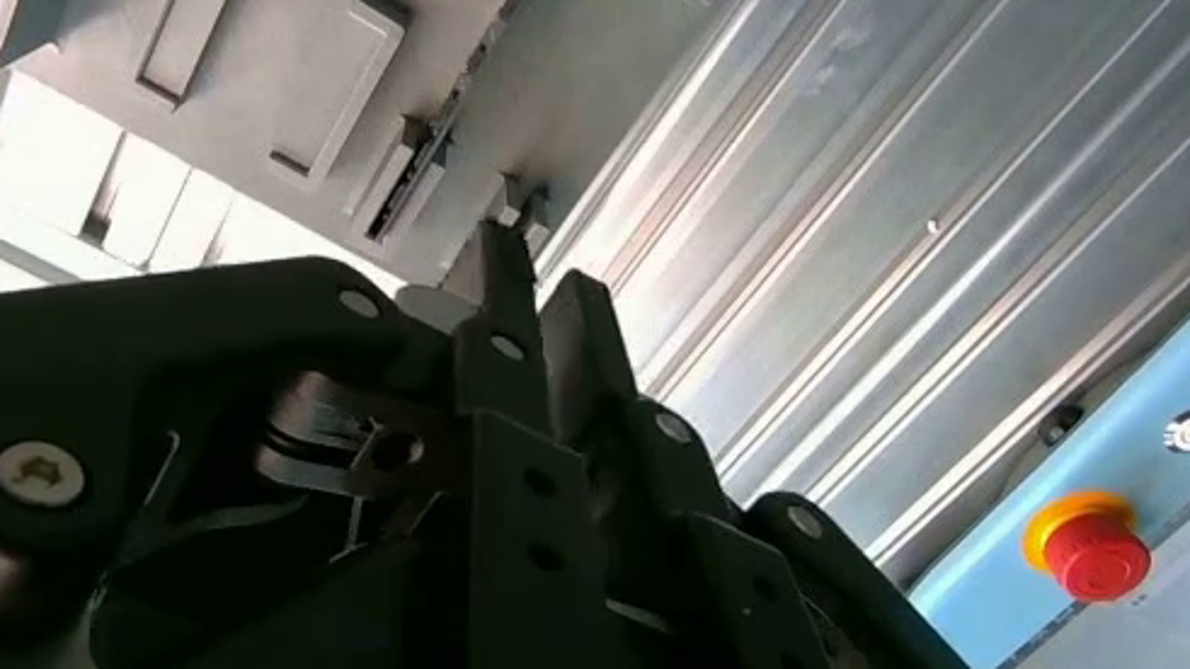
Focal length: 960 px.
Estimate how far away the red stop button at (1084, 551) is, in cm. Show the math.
Physical size ≈ 3.6 cm
Edges: (1064, 499), (1105, 602)
Apparent size = √((1105 - 1064)² + (602 - 499)²) = 111 px
Distance from the camera = focal length · physical size / apparent size = 960 · 3.6 / 111 = 31.1 cm
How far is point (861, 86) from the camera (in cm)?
28.8
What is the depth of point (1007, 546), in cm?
33.5
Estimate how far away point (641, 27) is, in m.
0.276
